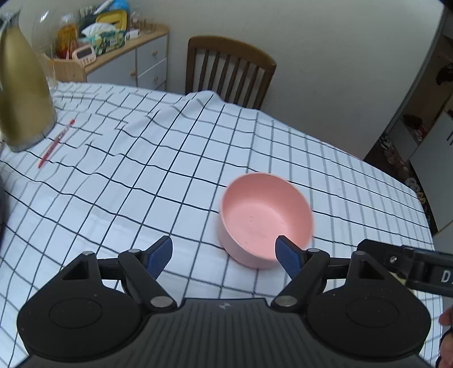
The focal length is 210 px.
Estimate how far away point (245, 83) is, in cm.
91.4
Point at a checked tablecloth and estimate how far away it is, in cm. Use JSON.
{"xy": [141, 158], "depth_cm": 31.4}
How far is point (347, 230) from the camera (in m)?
0.301
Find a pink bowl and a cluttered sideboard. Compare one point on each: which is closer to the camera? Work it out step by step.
Pink bowl: at (264, 221), depth: about 27.5 cm
Cluttered sideboard: at (112, 48), depth: about 55.2 cm
Depths: 27.5 < 55.2
Closer to the camera: pink bowl
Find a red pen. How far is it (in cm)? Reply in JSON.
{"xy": [55, 144], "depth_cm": 29.8}
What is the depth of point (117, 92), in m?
0.414
